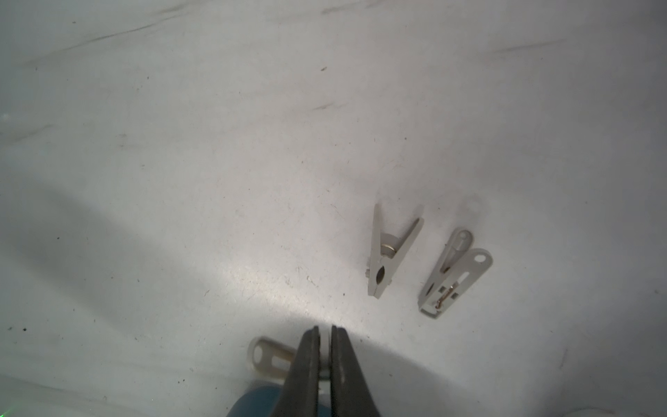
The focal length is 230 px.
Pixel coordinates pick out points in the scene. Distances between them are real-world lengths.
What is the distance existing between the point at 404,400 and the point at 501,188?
0.498 ft

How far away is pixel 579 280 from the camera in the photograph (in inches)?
5.46

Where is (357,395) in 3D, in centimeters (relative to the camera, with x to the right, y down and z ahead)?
(0.9, 4.7, 6.2)

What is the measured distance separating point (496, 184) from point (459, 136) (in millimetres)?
35

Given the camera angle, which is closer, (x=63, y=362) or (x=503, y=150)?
(x=503, y=150)

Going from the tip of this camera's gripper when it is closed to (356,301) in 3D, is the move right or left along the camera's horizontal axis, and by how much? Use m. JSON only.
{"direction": "right", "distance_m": 0.022}

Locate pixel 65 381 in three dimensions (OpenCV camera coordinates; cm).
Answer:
(-26.1, 16.2, 23.3)

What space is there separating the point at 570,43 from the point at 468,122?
61 mm

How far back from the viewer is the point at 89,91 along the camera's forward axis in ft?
0.610

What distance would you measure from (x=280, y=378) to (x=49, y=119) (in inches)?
10.92

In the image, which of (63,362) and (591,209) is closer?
(591,209)

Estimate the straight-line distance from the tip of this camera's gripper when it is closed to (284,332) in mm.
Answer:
98

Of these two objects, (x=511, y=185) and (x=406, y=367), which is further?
(x=406, y=367)

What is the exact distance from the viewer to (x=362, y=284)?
0.538 ft

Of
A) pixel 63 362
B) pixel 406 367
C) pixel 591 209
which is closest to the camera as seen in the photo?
pixel 591 209

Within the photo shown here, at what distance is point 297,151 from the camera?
162 millimetres

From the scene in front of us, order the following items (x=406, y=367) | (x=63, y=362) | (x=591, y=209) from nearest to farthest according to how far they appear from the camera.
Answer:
1. (x=591, y=209)
2. (x=406, y=367)
3. (x=63, y=362)

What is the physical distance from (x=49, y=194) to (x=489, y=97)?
350mm

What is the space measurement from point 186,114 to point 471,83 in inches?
7.61

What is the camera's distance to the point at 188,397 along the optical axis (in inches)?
8.13

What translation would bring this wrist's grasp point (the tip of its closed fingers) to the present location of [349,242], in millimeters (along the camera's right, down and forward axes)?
(16, -29, 67)

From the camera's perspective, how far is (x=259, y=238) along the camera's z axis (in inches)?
6.87

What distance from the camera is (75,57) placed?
184mm

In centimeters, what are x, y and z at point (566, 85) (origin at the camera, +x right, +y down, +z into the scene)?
(13.4, -6.4, 13.0)

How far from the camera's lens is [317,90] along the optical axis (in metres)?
0.155

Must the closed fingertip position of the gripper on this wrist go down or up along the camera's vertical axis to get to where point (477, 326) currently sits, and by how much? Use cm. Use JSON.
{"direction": "down", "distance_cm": 2.2}

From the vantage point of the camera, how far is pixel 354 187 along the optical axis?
15.7 cm
